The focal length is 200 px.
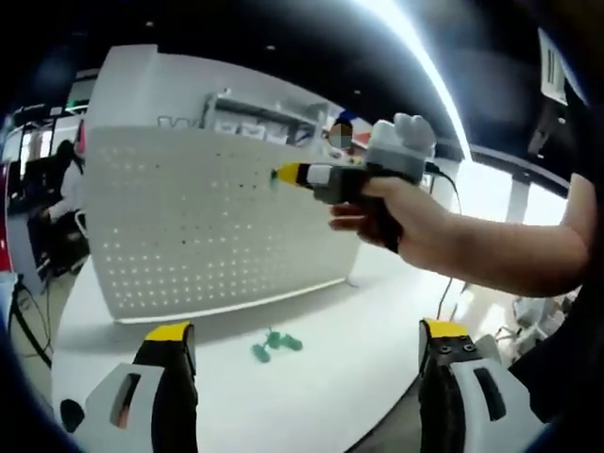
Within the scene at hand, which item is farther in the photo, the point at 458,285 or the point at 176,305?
the point at 458,285

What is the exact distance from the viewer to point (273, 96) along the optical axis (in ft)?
8.416

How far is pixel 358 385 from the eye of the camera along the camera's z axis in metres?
0.279

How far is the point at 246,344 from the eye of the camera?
0.337 m

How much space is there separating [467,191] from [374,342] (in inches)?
217.12

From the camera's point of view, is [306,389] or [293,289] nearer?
[306,389]

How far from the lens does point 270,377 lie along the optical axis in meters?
0.276

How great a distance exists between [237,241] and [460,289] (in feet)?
3.155

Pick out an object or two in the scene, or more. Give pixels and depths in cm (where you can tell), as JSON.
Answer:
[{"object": "white table", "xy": [321, 387], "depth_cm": 27.1}, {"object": "upright white pegboard", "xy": [189, 226], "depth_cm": 30.9}, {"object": "green hook", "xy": [274, 178]}]

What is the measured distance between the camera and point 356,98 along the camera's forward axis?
2.968 m

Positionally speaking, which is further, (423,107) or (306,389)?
(423,107)

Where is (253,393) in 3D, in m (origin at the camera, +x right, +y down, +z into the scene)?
(-0.083, 0.260, 0.237)

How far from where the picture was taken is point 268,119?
8.373 ft

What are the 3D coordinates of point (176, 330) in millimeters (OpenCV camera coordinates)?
(-68, 53, 82)

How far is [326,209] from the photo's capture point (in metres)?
0.500

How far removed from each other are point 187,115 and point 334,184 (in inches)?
110.28

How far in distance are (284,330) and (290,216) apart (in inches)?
9.96

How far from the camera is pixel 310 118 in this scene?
9.429 ft
